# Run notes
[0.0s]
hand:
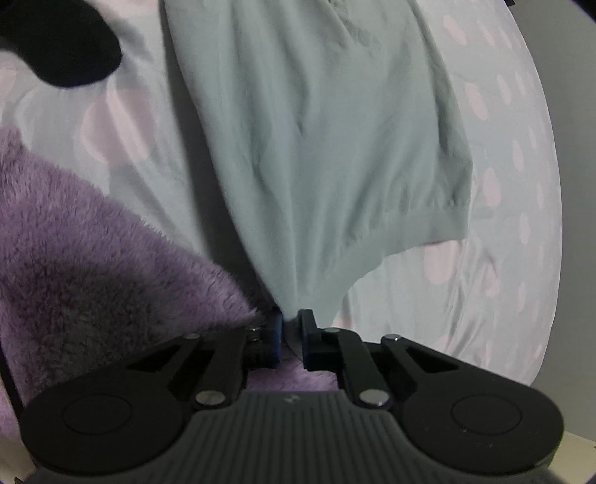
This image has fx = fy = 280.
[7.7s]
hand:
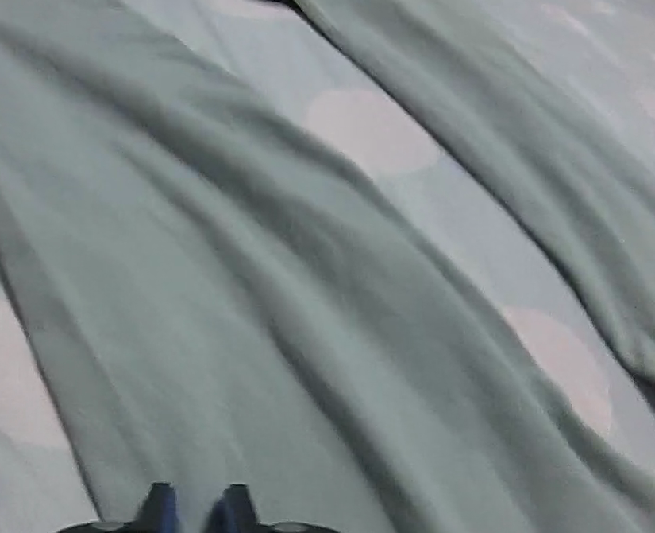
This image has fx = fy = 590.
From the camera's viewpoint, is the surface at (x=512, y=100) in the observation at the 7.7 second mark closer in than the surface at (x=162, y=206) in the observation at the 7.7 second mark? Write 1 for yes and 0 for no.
0
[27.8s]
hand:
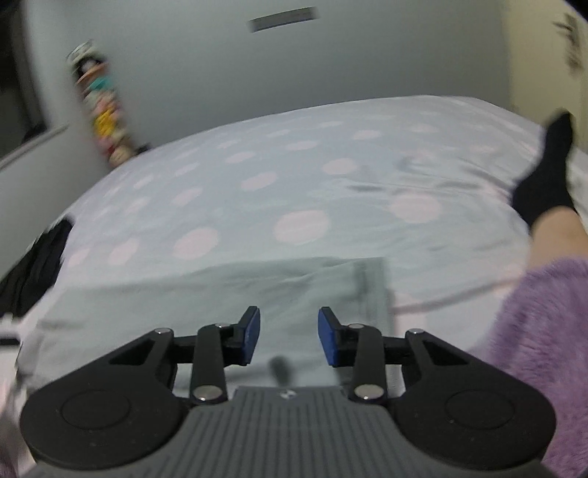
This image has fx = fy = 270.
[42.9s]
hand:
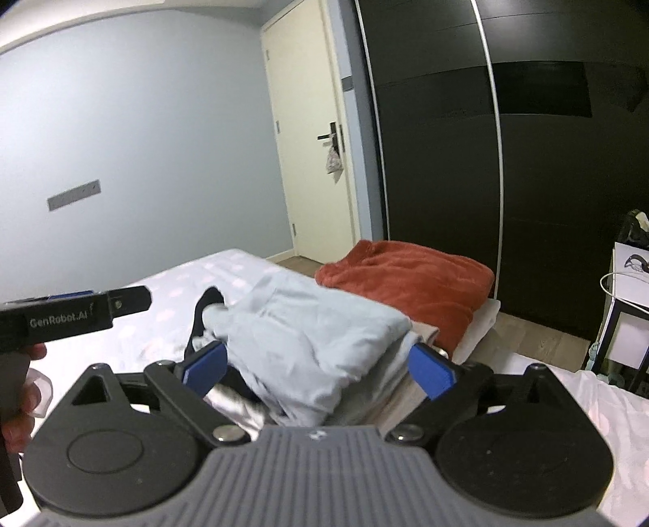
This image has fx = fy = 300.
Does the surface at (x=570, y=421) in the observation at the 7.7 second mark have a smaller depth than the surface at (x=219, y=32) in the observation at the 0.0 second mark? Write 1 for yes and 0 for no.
0
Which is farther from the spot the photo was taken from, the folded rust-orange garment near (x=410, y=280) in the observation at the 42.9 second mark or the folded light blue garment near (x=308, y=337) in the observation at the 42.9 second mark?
The folded rust-orange garment.
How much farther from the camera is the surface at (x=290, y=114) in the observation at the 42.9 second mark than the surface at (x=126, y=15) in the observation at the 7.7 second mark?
177.7 centimeters.
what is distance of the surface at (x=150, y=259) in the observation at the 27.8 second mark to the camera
35.7 centimeters.
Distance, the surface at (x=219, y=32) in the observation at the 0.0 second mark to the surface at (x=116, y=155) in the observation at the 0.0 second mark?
11.6 centimeters.
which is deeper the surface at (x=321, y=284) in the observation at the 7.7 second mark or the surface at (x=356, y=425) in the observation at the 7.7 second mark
The surface at (x=321, y=284) in the observation at the 7.7 second mark.
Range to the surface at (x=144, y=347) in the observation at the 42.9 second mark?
72.8 centimeters.
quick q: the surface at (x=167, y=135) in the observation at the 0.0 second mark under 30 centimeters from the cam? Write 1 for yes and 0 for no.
1
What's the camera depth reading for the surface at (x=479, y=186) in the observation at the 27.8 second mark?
32.5 centimeters.
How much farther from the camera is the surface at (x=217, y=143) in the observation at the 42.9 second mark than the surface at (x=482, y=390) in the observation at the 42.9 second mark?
194.0 centimeters.
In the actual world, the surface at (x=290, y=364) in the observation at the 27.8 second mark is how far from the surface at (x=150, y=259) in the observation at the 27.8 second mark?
27.8 centimeters.
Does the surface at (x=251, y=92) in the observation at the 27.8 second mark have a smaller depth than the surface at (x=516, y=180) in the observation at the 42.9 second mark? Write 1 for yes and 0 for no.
0
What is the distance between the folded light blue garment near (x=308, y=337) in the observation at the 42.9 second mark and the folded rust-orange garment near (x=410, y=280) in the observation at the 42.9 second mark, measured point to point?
21.3 centimeters.
